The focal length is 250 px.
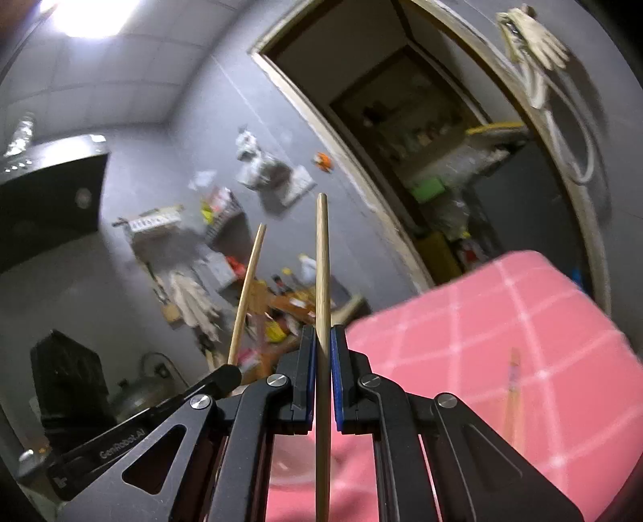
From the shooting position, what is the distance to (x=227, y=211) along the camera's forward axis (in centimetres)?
104.5

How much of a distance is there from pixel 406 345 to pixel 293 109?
928 mm

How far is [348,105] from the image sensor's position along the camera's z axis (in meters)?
1.899

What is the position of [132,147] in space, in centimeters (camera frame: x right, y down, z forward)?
(-108.3, -69.9, 99.4)

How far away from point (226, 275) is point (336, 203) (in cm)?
60.8

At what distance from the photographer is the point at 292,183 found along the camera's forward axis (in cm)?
94.8

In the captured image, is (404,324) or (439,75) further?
(439,75)

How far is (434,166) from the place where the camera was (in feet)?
5.788

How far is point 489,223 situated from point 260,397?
1241 millimetres

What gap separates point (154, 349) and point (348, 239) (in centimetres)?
87.5

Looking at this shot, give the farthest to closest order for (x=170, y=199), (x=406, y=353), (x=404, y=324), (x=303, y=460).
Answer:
1. (x=170, y=199)
2. (x=404, y=324)
3. (x=406, y=353)
4. (x=303, y=460)

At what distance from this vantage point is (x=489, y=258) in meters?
1.428

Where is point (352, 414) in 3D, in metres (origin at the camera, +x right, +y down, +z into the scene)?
(0.010, 0.046, 0.067)

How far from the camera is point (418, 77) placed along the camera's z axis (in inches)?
58.83

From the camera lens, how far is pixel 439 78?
1.368m

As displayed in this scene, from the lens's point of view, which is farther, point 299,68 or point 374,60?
point 374,60

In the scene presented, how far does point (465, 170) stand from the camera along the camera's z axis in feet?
3.354

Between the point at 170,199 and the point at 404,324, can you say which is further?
the point at 170,199

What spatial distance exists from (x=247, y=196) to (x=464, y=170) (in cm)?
108.5

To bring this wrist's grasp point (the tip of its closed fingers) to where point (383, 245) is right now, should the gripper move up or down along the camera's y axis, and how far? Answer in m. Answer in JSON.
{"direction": "up", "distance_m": 0.120}

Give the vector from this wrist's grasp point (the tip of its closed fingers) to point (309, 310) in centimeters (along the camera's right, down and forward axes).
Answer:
(-3.7, 12.4, 81.1)

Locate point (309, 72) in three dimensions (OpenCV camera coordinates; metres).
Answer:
(-0.079, -1.564, 1.512)

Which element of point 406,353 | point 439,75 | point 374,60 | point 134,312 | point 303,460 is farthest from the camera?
point 374,60

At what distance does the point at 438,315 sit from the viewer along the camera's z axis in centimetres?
39.3

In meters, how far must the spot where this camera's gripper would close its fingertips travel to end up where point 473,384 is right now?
0.212

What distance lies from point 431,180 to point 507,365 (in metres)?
1.843

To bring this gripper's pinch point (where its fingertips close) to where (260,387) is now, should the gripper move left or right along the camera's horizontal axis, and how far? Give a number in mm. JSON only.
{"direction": "left", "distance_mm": 21}
